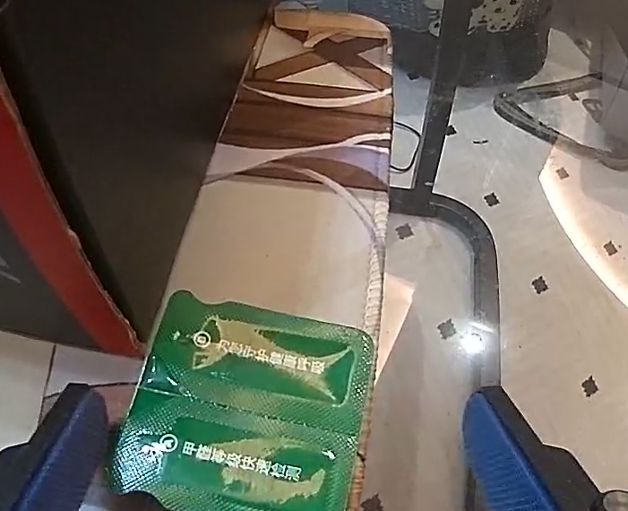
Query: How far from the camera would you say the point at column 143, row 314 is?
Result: 13.0 cm.
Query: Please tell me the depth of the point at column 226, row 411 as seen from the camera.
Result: 11.3 cm.
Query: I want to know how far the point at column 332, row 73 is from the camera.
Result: 20.7 cm.
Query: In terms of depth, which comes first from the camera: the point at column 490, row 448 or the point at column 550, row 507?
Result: The point at column 550, row 507.
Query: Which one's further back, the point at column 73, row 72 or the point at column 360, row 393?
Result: The point at column 360, row 393.
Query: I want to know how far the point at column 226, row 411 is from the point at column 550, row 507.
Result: 6.8 cm.
